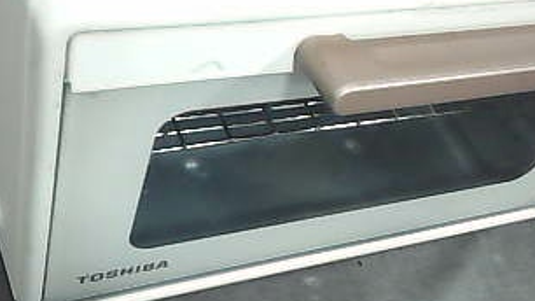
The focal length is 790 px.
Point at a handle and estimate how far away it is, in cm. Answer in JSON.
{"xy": [390, 72], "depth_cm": 24.8}
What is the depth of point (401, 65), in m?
0.252
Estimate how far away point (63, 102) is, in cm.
24.0
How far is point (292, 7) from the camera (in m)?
0.238
